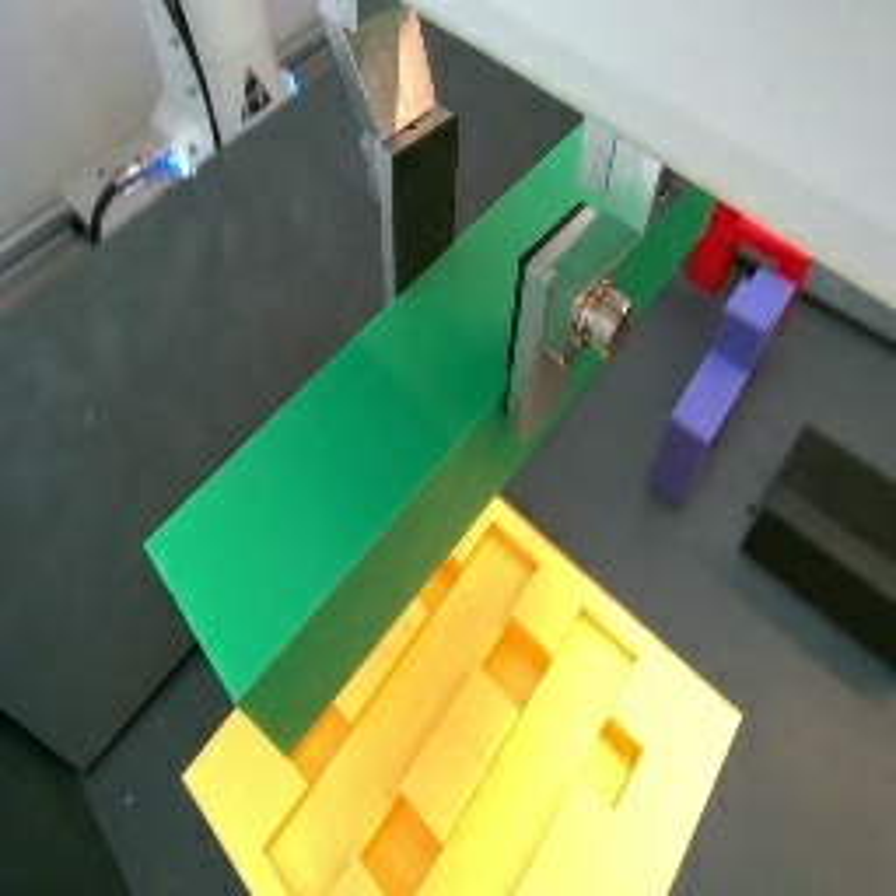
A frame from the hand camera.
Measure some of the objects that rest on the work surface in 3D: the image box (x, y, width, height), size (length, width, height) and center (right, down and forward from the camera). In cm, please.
purple plastic block: [651, 354, 98, 150]; [6.7, 3.1, 6.7]; [19.1, -0.7, 42.6] cm

